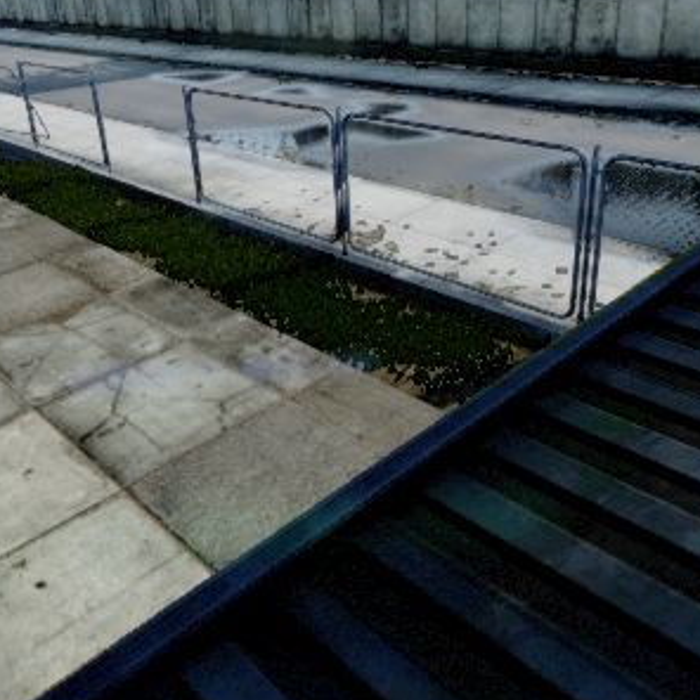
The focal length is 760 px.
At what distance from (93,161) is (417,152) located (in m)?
7.17

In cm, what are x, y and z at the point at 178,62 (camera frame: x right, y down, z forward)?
(-719, -1200, 2990)

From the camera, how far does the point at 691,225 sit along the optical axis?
12.2m

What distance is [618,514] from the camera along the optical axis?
7.56 feet

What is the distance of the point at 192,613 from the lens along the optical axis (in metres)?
1.87

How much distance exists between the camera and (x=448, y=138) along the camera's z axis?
1744 centimetres

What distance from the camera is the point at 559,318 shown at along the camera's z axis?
9055 mm

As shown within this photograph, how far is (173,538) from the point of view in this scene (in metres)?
6.34

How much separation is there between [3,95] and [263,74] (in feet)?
30.4

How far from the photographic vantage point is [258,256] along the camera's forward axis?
11442mm

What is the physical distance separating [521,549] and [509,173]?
13.6 metres

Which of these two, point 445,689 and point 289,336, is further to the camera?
point 289,336

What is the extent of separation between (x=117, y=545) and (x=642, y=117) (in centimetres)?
1623

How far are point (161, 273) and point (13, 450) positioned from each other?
4.44 metres

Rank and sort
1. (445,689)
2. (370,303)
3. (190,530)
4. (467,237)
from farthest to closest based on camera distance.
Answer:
(467,237), (370,303), (190,530), (445,689)

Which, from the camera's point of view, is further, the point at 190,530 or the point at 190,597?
the point at 190,530

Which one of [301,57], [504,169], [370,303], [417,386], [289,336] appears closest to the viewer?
[417,386]

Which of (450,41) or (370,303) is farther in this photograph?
(450,41)

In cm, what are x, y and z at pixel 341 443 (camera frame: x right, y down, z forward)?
(-11, 86, 738)

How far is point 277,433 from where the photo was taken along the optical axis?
297 inches

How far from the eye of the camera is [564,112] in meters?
19.0

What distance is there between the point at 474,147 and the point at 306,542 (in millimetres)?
15650

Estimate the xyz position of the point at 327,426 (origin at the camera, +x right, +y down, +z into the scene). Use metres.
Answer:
(-0.26, 0.73, 7.62)
